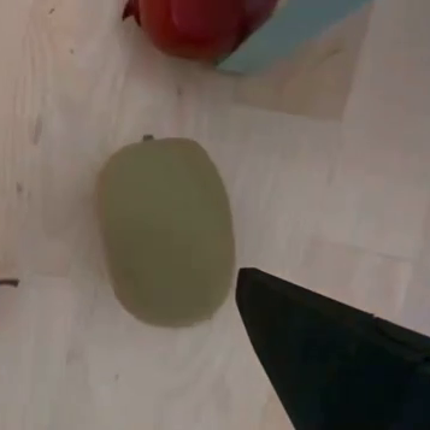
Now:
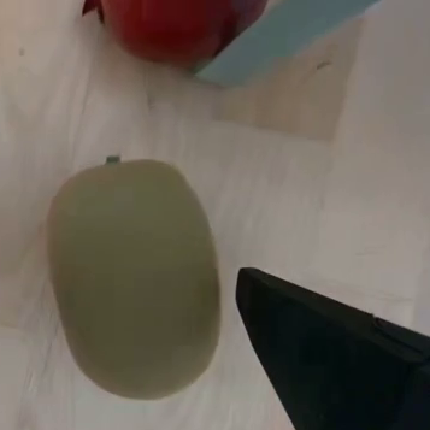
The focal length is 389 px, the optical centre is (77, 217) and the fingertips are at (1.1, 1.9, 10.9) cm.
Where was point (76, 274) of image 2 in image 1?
[117, 234]
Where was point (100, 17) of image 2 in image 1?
[137, 21]
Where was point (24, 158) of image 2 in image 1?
[74, 138]
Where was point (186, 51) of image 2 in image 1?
[207, 48]
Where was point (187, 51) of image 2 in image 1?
[208, 48]
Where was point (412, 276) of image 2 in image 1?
[412, 238]
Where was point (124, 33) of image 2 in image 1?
[157, 34]
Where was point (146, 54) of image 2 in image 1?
[175, 51]
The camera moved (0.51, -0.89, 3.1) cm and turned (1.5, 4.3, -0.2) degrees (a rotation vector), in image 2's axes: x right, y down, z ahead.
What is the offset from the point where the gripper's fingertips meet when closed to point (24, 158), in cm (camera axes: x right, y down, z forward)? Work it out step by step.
Match in image 1: (74, 138)
Lens distortion: small
Without the rotation = (74, 138) rotated by (-1.5, -4.3, 0.2) degrees = (45, 148)
Disparity in x = 45 - 24 = 21 px
Pixels from centre = 45 - 77 = -32 px
Depth = (focal length × move right - pixels from centre × move ahead) / disparity = (389 × 0.51 - (-32) × 3.1) / 21 = (198.39 - (-99.2)) / 21 = 297.59 / 21 = 14.2 cm
Right of the camera = (x - centre x) × depth / focal length = (24 - 77) × 14.2 / 389 = -1.9 cm
Down from the camera = (y - centre y) × depth / focal length = (158 - 217) × 14.2 / 389 = -2.2 cm
From the fingertips = (right, down, depth) - fingertips = (-1.9, -2.2, 14.2) - (1.1, 1.9, 10.9) = (-3.0, -4.1, 3.3) cm
Is that point where the fingertips would close? no
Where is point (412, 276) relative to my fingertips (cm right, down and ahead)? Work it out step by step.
Match in image 1: (412, 238)
Lens distortion: small
Without the rotation = (412, 238) rotated by (-1.5, -4.3, 0.2) degrees = (365, 248)
Disparity in x = 365 - 412 = -47 px
Pixels from centre = 365 - 77 = 288 px
Depth = (focal length × move right - pixels from centre × move ahead) / disparity = (389 × 0.51 - 288 × 3.1) / (-47) = (198.39 - 892.8) / (-47) = -694.41 / (-47) = 14.8 cm
Right of the camera ≈ 12.9 cm
Down from the camera ≈ 2.3 cm
From the fingertips = (right, down, depth) - fingertips = (12.9, 2.3, 14.8) - (1.1, 1.9, 10.9) = (11.8, 0.4, 3.9) cm
Is that point where the fingertips would close? no
